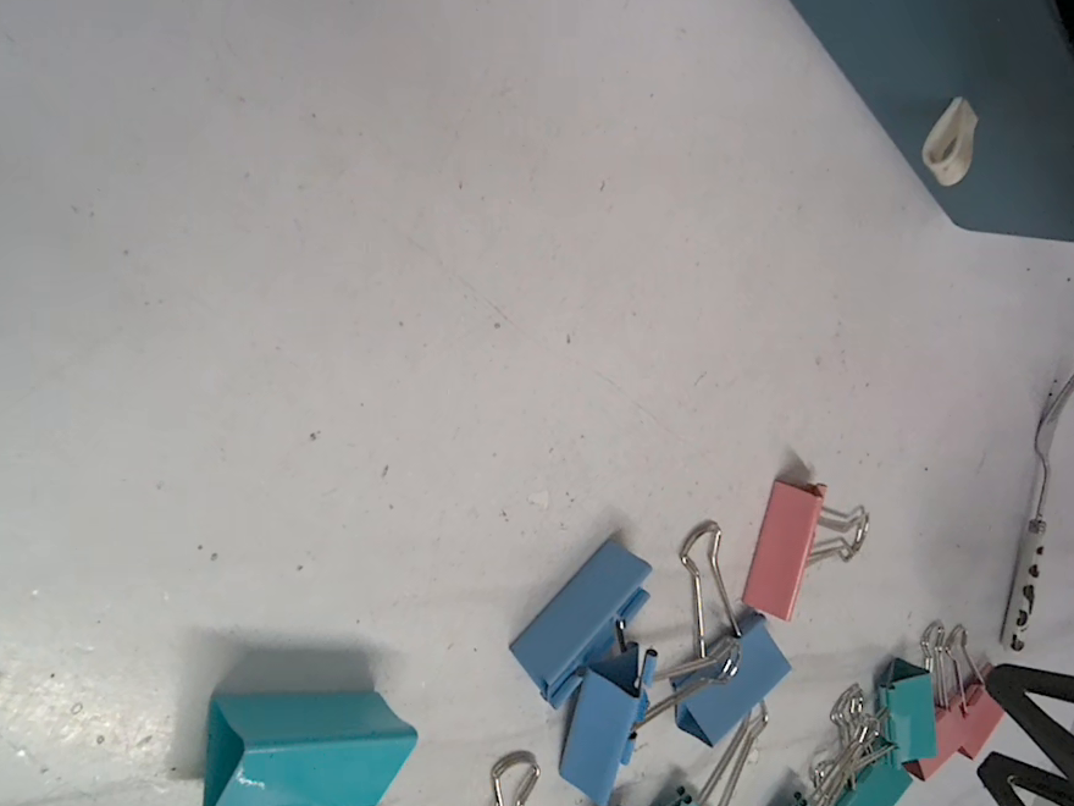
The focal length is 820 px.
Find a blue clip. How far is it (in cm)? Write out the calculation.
Location: (604, 594)
Endpoints: (532, 679), (637, 557)
Size in pixels = sqrt((637 - 532)**2 + (679 - 557)**2) = 161 px
True size ~ 5.2 cm
Distance from the camera = focal length * true size / size in pixels = 820 * 5.2 / 161 = 26.5 cm
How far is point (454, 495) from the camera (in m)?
0.243
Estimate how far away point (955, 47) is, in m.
0.247
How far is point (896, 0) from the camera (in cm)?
24.1
